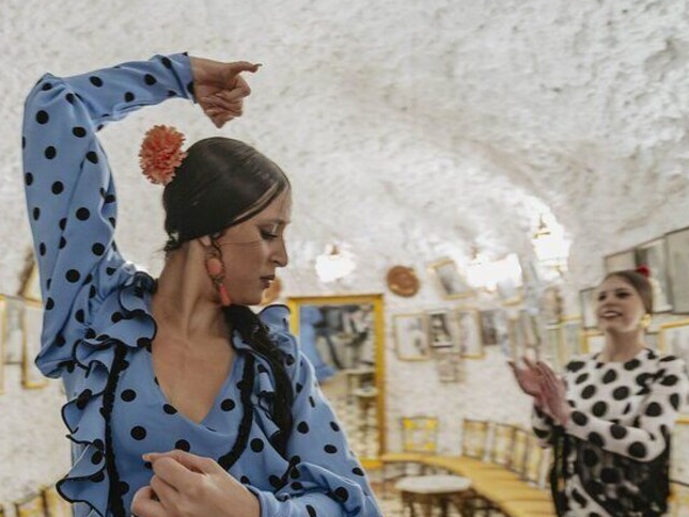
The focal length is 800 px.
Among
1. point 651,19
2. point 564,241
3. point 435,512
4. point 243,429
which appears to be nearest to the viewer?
point 243,429

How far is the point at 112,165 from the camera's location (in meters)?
2.84

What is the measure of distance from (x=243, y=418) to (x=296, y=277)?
14.8 feet

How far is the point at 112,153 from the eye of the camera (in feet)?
9.11

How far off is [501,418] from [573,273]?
1435 millimetres

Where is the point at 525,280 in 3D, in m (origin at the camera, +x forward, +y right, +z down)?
(4.06, 0.90, 0.11)

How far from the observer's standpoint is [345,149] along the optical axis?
391 centimetres

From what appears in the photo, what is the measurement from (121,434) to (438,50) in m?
2.23

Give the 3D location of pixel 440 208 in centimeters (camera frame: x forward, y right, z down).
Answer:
(454, 54, -28)

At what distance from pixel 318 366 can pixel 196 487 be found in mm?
4594

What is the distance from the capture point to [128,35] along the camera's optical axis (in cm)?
227

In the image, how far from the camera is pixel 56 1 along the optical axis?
2017mm

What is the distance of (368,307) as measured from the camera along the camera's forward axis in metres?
5.31

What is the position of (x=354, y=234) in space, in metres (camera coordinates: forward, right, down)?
(5.06, 0.06, -0.15)

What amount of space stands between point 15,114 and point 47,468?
1.34 metres

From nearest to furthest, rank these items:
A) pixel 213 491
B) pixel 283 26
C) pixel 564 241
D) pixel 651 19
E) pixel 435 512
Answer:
pixel 213 491
pixel 651 19
pixel 283 26
pixel 564 241
pixel 435 512

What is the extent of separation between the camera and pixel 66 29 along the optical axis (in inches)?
83.9

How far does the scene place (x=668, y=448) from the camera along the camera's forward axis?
192cm

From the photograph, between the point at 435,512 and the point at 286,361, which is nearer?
the point at 286,361

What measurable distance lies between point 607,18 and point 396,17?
62cm

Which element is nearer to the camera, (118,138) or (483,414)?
(118,138)

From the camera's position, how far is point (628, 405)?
1.98 metres
